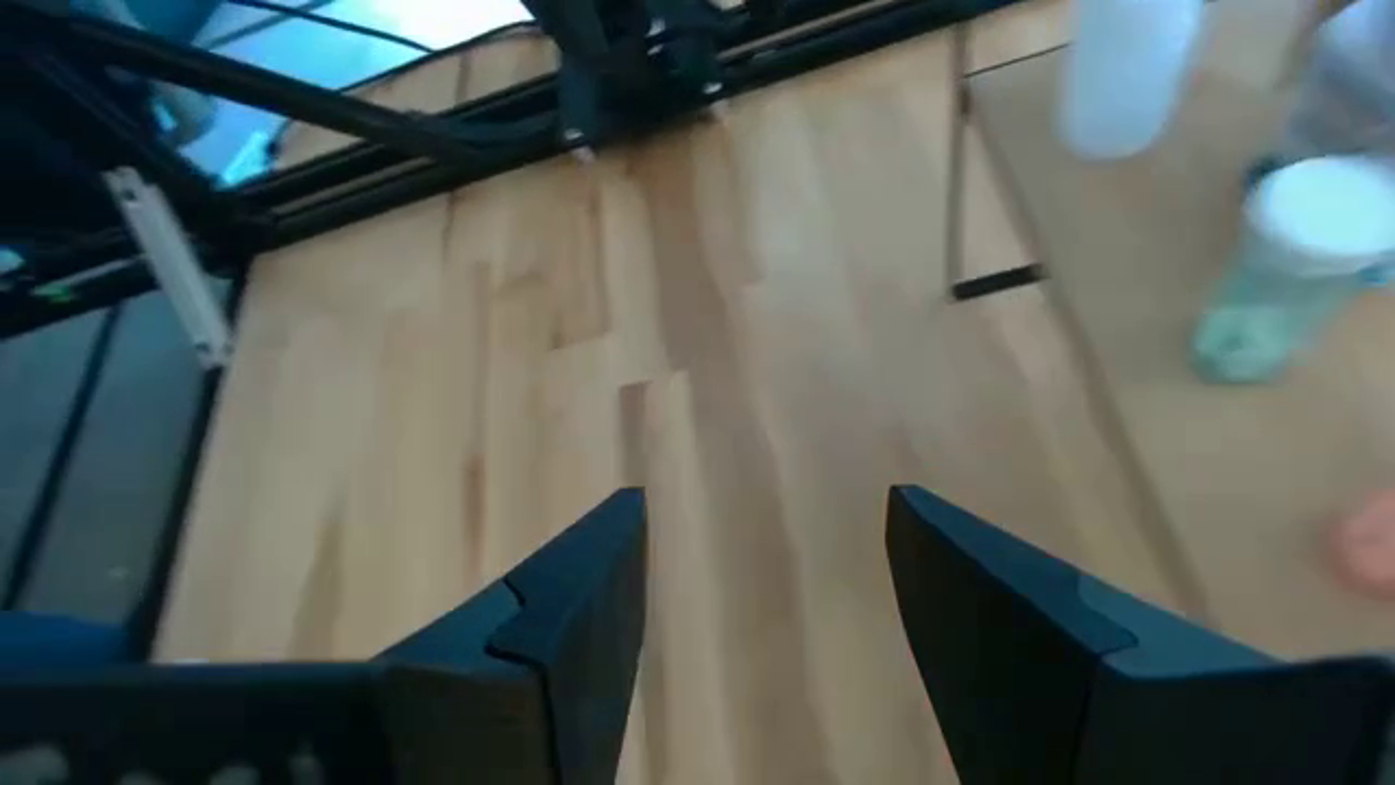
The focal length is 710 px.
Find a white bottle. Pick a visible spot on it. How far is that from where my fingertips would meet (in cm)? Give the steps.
Where the fingertips would meet: pixel (779, 513), depth ≈ 10.9 cm
White bottle: pixel (1130, 51), depth ≈ 20.3 cm
Forward = object depth − fingertip depth = 20.3 − 10.9 = 9.4 cm
Right of the fingertips ≈ 11.1 cm
Down from the fingertips ≈ -11.8 cm
Total distance = √(forward² + right² + down²) = √(9.4² + 11.1² + (-11.8)²) = 18.7 cm
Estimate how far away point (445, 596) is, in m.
0.40
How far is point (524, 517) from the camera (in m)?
0.41
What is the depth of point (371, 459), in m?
0.46
